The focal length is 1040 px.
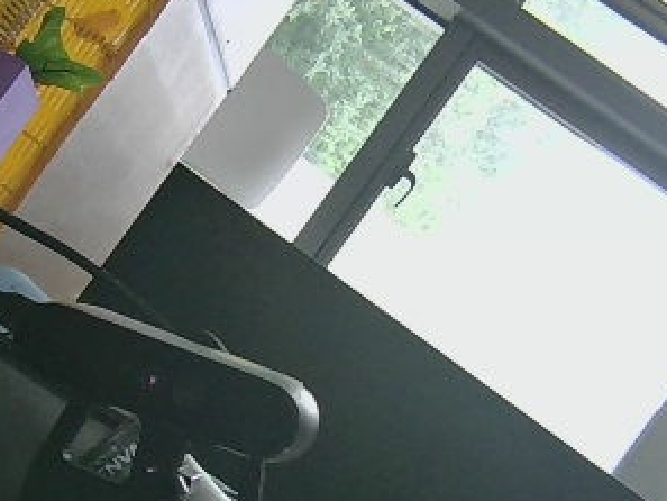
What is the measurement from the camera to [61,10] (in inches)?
30.51

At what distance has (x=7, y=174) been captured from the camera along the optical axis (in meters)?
0.79

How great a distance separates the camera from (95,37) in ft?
2.63

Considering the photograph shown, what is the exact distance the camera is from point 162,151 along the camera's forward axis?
130.3 centimetres

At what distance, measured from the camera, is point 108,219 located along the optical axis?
127.3 centimetres

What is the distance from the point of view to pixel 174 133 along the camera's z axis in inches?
51.33

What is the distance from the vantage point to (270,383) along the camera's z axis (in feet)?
1.03
